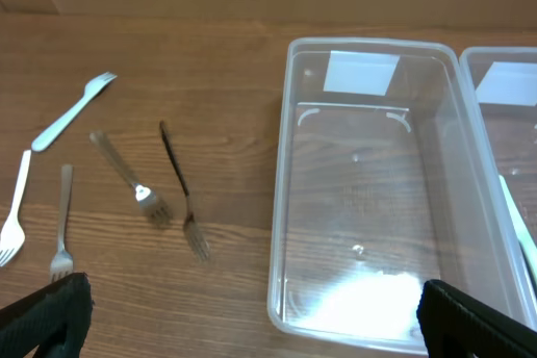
Query: What's the distance to the thin metal fork seen at (62, 260) from the camera position?
A: 11.0 cm B: 24.3 cm C: 16.4 cm D: 36.1 cm
Result: D: 36.1 cm
Query: Tell me the sideways offset of the pale plastic fork seen at (11, 236) relative to the end effector.
A: right 27.6 cm B: left 27.6 cm
Result: B: left 27.6 cm
Query: Would the pale plastic fork seen at (11, 236) remain out ahead of the end effector after it moves 10 cm forward?
A: No B: Yes
Result: B: Yes
Query: Check: the thin metal fork seen at (62, 260) lies to the left of the end effector?
A: Yes B: No
Result: A: Yes
